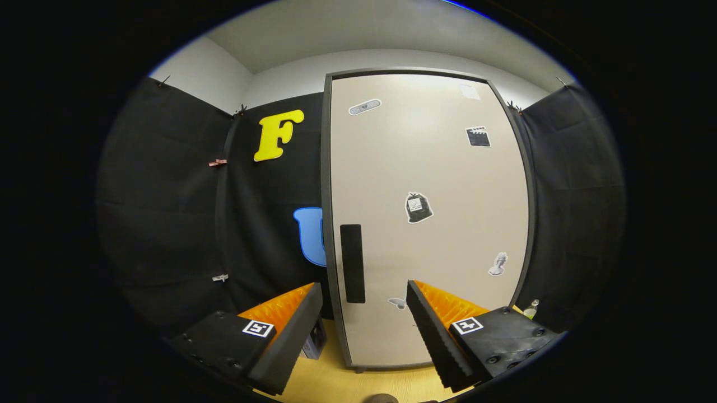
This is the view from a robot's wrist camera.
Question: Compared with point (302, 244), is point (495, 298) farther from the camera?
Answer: no

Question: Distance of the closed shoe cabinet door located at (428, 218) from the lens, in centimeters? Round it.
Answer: around 27 cm

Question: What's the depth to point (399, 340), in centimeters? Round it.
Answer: around 27 cm

